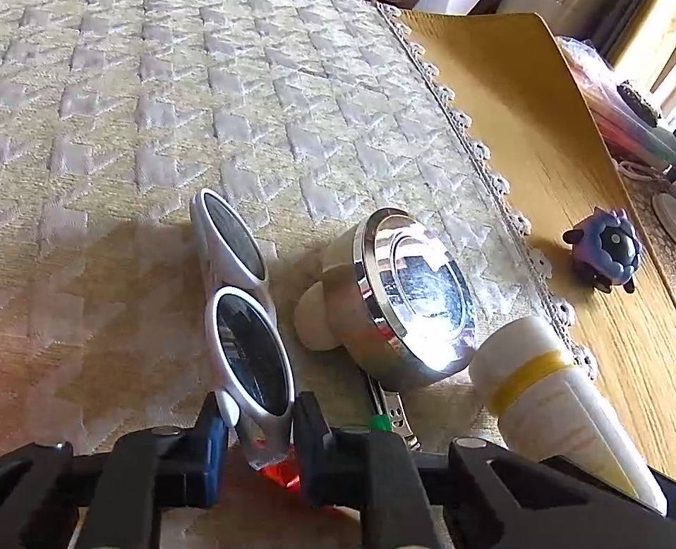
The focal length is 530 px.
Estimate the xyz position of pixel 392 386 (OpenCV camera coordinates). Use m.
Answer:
(0.023, 0.045, 0.211)

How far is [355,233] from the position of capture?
208 mm

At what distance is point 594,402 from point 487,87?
36.5 cm

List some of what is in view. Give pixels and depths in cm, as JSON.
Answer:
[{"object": "shiny round metal-lidded tin", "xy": [406, 295], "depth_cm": 20.5}]

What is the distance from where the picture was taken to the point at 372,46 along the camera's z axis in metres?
0.420

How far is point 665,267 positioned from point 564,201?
5.47 inches

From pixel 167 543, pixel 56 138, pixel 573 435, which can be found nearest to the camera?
pixel 167 543

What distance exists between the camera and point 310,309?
214mm

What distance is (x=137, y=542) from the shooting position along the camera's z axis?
0.058 meters

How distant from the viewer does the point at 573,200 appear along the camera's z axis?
403mm

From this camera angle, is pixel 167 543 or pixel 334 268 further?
pixel 334 268

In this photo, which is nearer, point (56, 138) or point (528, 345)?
point (528, 345)

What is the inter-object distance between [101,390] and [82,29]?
25.4 centimetres

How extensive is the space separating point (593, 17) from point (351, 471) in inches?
71.03

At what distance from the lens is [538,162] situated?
41.5 centimetres

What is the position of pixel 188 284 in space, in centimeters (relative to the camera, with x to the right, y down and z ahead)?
(-6.3, 0.4, 21.6)

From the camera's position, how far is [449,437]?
0.223 meters

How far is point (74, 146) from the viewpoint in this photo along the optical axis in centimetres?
23.5
